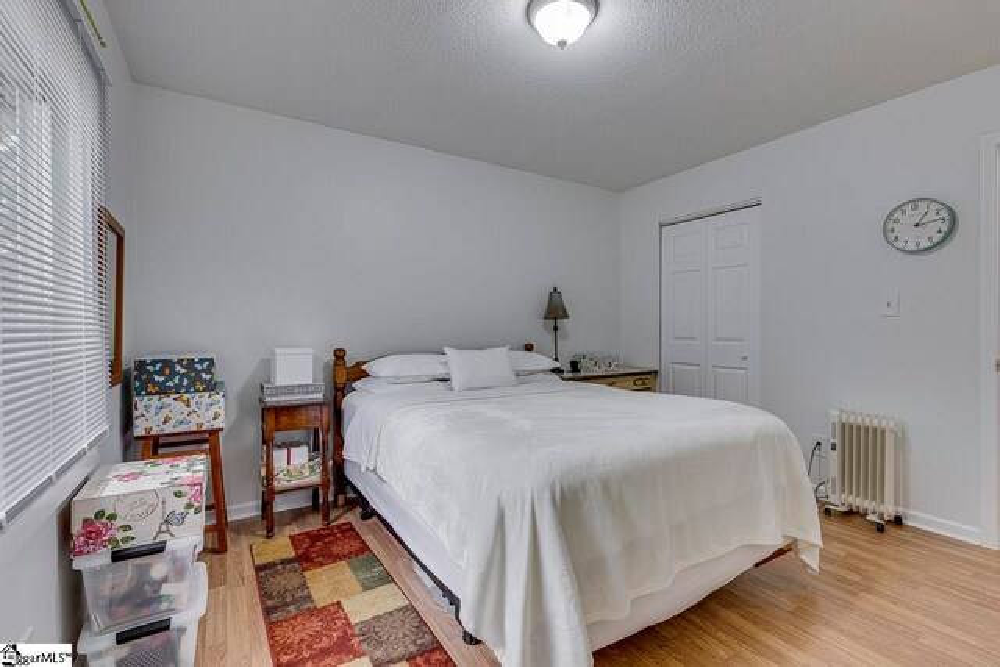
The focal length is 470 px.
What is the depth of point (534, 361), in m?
3.531
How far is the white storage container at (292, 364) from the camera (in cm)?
270.5
